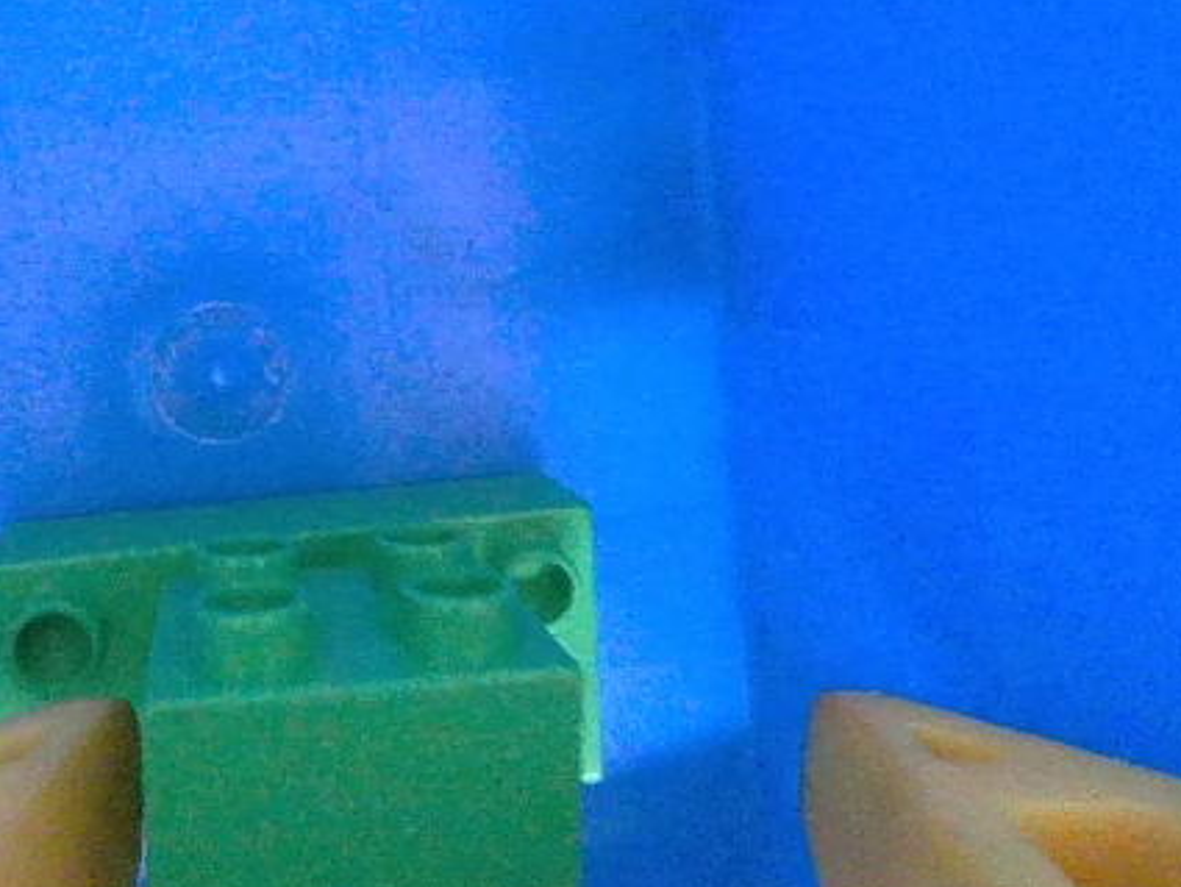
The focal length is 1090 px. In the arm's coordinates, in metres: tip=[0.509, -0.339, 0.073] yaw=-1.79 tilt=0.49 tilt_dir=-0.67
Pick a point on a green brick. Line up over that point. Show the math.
Green brick: at (359, 749)
Going straight down, the gripper lands at: (470, 757)
Offset right in the image ≈ -0.012 m
Offset up in the image ≈ 0.008 m
Image right, in the arm's axes = (cos(yaw), sin(yaw)) = (cos(-1.79), sin(-1.79)) = (-0.217, -0.976)
Image up, in the arm's axes = (-sin(yaw), cos(yaw)) = (0.976, -0.217)
Move = offset right × image right + offset up × image up = -0.012 × (-0.217, -0.976) + 0.008 × (0.976, -0.217) = (0.010, 0.010) m
New position = tip + move = (0.509, -0.339) + (0.010, 0.010) = (0.519, -0.329) m
Length of the move = √(0.010² + 0.010²) = 0.014 m
Lined up already (within 0.02 m)? 0.014 < 0.02, so yes
